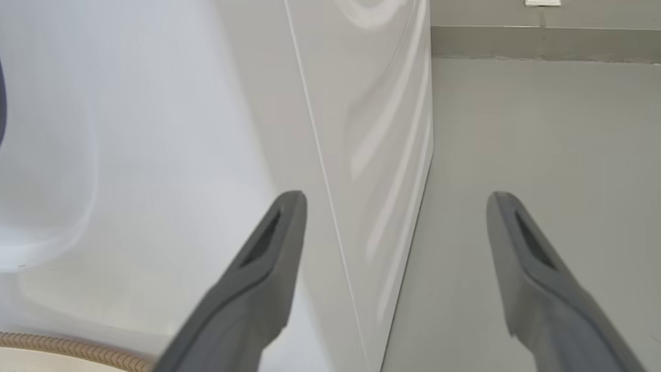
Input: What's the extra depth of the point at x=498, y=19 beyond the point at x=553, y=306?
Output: 35 inches
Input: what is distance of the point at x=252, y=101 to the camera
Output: 7 inches
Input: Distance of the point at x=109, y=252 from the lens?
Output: 12 inches
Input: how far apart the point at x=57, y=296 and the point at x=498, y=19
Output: 37 inches
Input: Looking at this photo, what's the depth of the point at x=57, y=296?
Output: 15 inches
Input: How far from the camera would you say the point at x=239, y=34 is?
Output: 7 inches
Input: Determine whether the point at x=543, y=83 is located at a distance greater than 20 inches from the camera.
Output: yes
